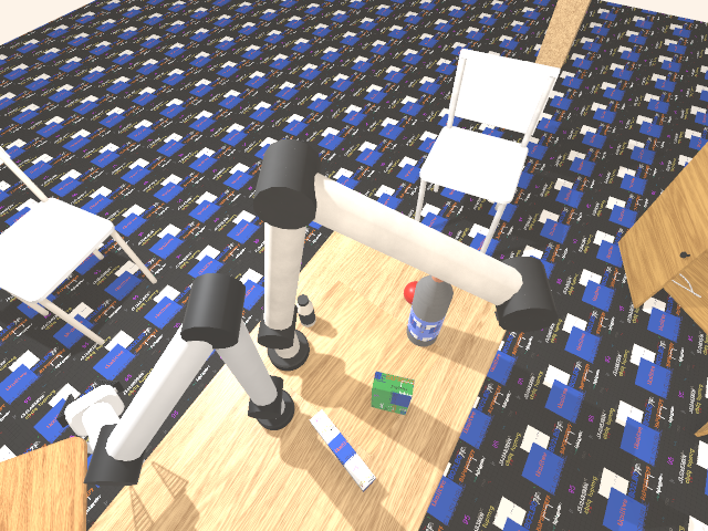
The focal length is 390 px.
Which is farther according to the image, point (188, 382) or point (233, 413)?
point (233, 413)

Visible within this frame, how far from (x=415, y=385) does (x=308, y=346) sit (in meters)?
0.302

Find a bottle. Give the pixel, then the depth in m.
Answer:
(428, 310), 0.908 m

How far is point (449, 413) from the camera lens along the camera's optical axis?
0.986 metres

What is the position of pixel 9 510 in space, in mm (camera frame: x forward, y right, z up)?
(1117, -984, -700)

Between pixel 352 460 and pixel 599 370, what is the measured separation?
1.420 meters

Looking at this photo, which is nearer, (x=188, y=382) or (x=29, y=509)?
(x=188, y=382)

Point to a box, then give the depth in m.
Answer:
[343,450], 0.900 m

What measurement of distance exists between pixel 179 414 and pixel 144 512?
0.873m

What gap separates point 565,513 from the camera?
4.820 ft

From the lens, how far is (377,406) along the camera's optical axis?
0.978 metres

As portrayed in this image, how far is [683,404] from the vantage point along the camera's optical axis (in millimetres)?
1679

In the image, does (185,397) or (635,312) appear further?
(635,312)

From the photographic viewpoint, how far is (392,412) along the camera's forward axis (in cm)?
98.8

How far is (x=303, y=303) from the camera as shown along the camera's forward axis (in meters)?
1.027

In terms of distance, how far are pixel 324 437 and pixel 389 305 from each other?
0.412m

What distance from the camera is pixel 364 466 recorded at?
34.69 inches

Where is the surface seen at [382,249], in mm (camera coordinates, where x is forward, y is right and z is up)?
(567, 41, 23)

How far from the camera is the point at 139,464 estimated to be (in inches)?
24.23
